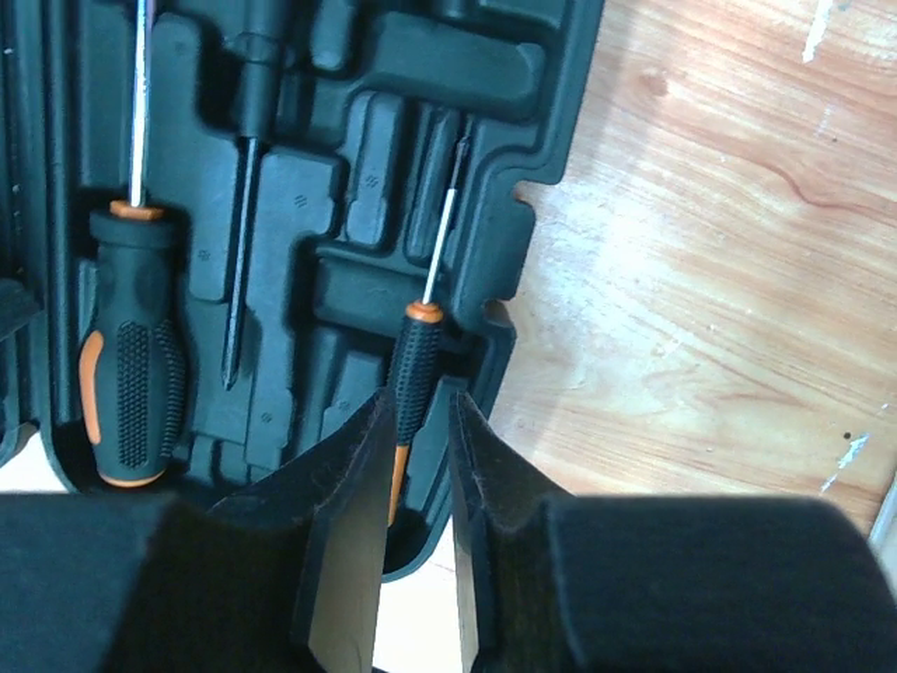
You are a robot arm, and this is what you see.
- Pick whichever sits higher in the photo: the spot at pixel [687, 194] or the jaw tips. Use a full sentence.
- In the photo, the spot at pixel [687, 194] appears higher than the jaw tips.
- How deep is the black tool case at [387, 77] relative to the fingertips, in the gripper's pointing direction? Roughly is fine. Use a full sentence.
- In the gripper's forward direction, the gap from the tips to the black tool case at [387, 77] measures 0.08 m.
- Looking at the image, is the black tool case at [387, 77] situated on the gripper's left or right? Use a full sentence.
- Horizontally, the black tool case at [387, 77] is offset from the gripper to the left.
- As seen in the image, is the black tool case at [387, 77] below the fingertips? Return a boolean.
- False.
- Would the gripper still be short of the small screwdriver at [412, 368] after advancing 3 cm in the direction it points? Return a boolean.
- false
